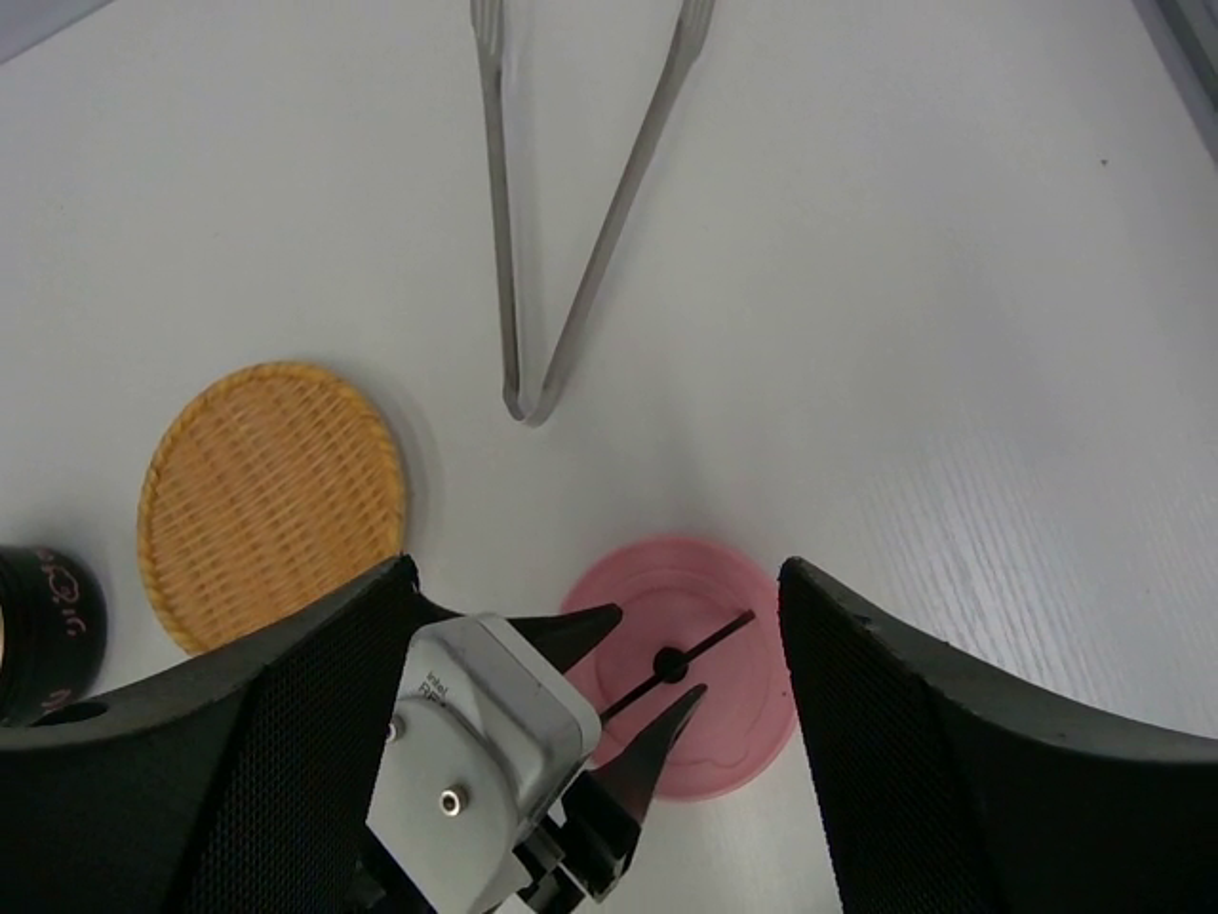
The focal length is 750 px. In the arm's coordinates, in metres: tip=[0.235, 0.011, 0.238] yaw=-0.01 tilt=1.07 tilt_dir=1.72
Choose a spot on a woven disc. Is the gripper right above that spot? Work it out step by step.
Woven disc: pixel (273, 499)
Going straight down, the gripper lands at: (724, 583)
Error right in the picture ~ -0.258 m
Error up in the picture ~ 0.047 m
Picture right, in the arm's axes = (cos(yaw), sin(yaw)) = (cos(-0.01), sin(-0.01)) = (1.000, -0.010)
Picture up, in the arm's axes = (-sin(yaw), cos(yaw)) = (0.010, 1.000)
Move = error right * picture right + error up * picture up = -0.258 * (1.000, -0.010) + 0.047 * (0.010, 1.000) = (-0.258, 0.050) m
Goal = tip + move = (0.235, 0.011) + (-0.258, 0.050) = (-0.023, 0.061) m
Length of the move = sqrt((-0.258)**2 + 0.050**2) = 0.263 m
Lined up (within 0.02 m)? 0.263 >= 0.02, so no
